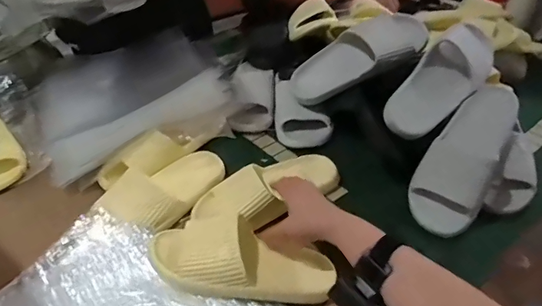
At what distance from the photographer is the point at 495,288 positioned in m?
0.649

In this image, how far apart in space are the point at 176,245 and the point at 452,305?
13.55 inches

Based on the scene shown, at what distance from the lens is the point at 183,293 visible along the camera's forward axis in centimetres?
55.3

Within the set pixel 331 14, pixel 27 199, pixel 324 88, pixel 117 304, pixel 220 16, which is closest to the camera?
pixel 117 304

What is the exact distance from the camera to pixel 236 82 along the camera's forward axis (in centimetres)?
94.2

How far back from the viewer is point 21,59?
103.6 cm

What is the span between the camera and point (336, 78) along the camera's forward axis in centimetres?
84.8

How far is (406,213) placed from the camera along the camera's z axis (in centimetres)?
72.2

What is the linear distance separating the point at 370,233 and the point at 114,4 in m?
0.733

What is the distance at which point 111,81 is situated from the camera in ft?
3.451

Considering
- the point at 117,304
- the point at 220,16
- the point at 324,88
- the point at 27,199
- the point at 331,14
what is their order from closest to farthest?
the point at 117,304, the point at 27,199, the point at 324,88, the point at 331,14, the point at 220,16

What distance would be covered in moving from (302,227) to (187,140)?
0.293 meters

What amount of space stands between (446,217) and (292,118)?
34.1 cm

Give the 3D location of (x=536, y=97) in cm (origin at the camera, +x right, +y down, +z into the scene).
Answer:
(70.3, -14.8, 114.2)

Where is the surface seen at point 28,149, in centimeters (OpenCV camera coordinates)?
(-47.5, -0.7, 84.4)

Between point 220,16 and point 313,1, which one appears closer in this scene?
point 313,1

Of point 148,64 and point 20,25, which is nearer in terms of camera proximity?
point 20,25

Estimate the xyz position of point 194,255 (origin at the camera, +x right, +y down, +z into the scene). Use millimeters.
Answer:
(-98, 132, 554)

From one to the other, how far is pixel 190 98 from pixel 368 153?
35.3cm

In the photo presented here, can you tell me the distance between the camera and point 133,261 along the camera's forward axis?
58.6 centimetres

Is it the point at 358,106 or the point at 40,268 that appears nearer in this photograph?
the point at 40,268

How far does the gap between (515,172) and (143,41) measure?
0.952 m

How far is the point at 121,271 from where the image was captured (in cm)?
57.5
